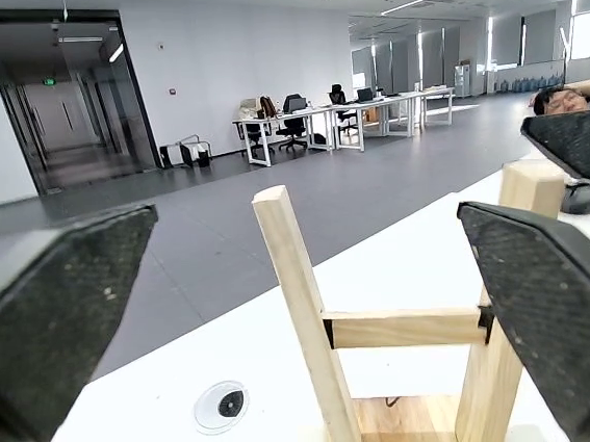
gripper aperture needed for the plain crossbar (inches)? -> 0.9
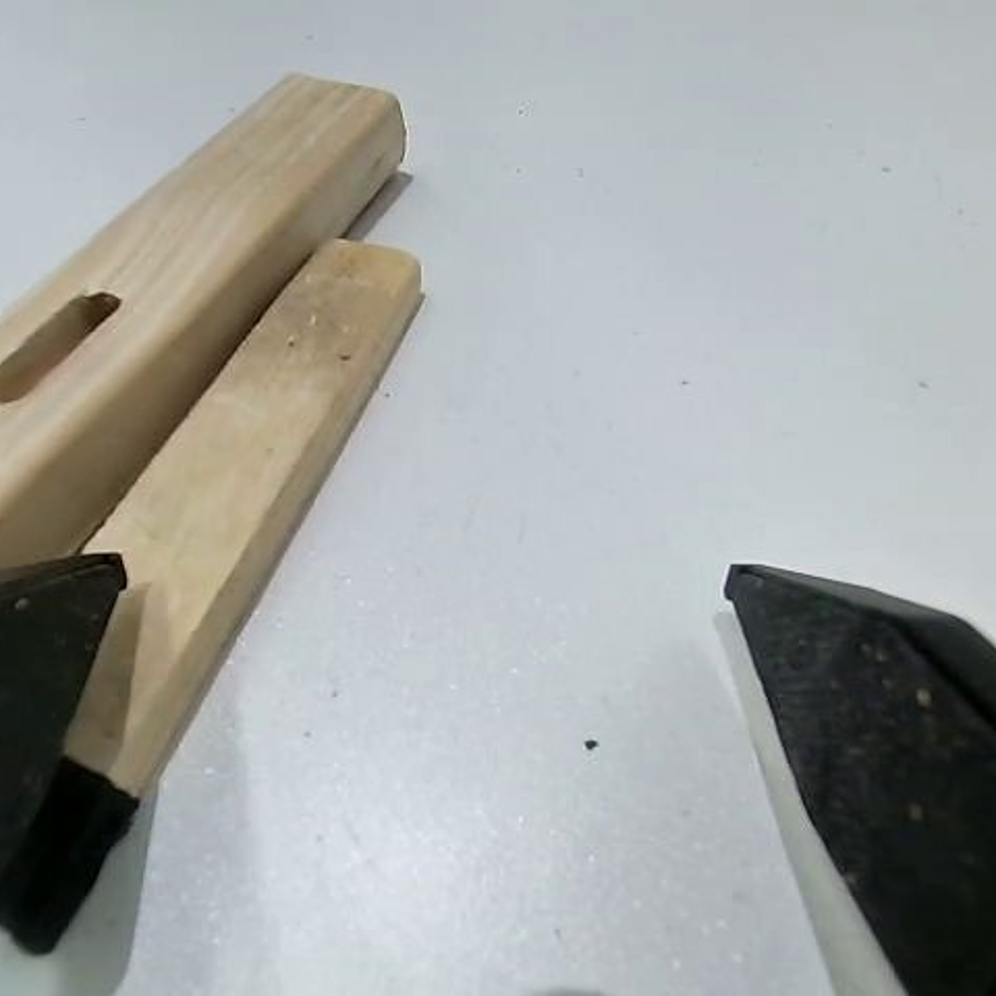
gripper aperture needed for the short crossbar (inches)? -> 1.1
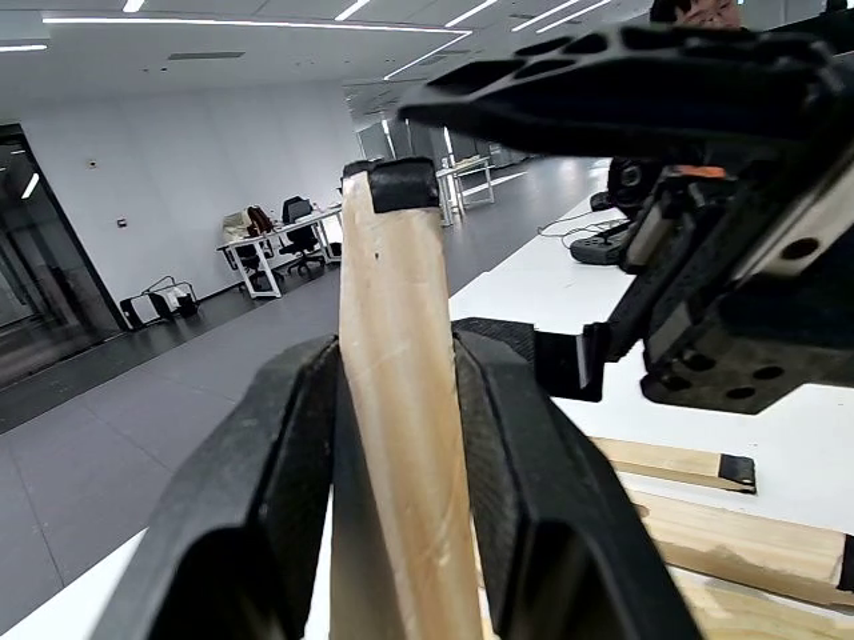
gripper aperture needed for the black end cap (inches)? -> 0.7
